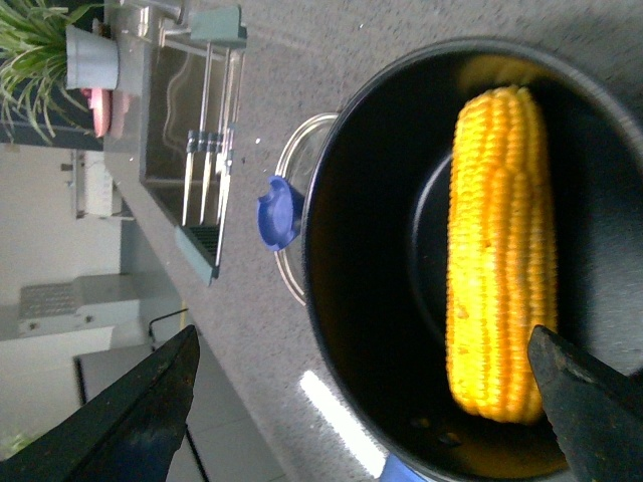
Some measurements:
Operator: If I add a logo on one half, which half makes it overlap the corn, right or left?
Robot: Right.
Operator: In the camera image, if the gripper moves a little to the right, is it moving toward or away from the corn?
Robot: Toward.
